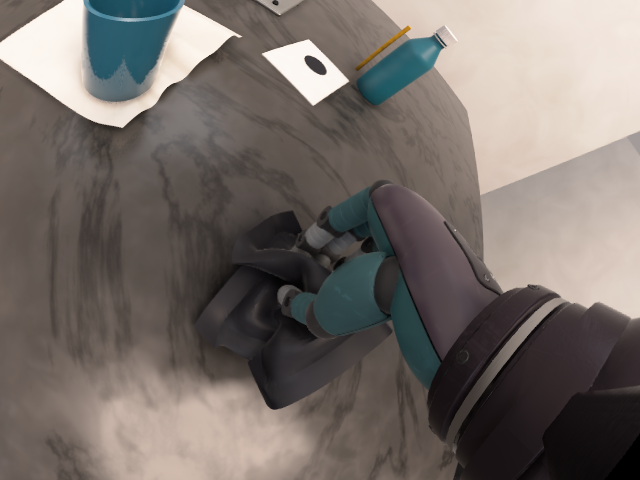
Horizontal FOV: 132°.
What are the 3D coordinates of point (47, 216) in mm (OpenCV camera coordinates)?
(-191, -16, 128)

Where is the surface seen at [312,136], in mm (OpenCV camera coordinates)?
(-9, -122, 312)

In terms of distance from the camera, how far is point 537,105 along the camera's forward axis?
1.25 metres

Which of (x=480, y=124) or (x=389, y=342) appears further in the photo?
(x=480, y=124)

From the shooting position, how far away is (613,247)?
123.9 cm

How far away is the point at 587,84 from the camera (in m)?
0.95

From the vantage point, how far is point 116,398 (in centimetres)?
12.9

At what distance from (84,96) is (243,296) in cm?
22.4

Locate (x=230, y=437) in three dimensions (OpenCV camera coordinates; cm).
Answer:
(-6.9, 15.1, 16.8)

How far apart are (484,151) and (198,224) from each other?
6.802 feet

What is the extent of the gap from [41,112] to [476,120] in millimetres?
2033

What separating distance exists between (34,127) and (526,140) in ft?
7.32

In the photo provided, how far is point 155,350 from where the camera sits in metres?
0.16

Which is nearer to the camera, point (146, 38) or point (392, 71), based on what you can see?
point (146, 38)

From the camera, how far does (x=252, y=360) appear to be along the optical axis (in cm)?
16.4

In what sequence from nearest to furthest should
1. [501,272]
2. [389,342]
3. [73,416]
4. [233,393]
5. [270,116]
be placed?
[73,416]
[233,393]
[270,116]
[389,342]
[501,272]

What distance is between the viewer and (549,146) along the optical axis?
1418mm

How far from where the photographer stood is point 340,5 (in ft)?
1.72

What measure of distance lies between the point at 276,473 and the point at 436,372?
0.21 meters

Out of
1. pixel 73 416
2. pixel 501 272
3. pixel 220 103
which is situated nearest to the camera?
pixel 73 416

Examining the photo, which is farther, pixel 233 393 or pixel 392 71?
pixel 392 71

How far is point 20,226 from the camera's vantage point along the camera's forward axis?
0.11m

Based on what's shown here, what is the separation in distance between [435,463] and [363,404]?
0.22 meters
